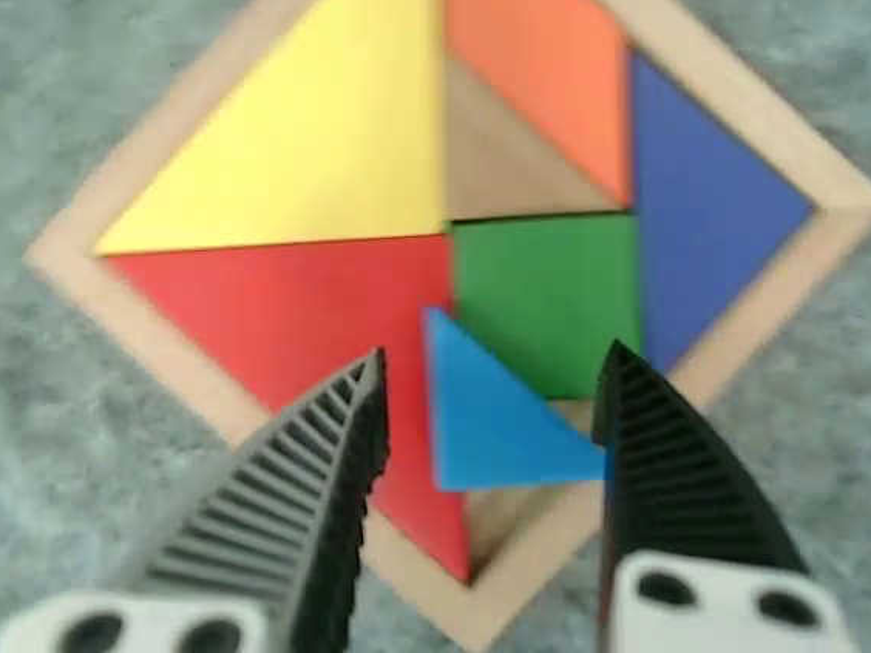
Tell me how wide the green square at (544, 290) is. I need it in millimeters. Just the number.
35
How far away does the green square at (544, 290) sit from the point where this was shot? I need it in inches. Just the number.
5.2
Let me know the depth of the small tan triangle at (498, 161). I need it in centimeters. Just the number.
13.1
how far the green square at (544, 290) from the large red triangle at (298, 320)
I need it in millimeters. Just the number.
46
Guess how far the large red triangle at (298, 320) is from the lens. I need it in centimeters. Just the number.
13.1
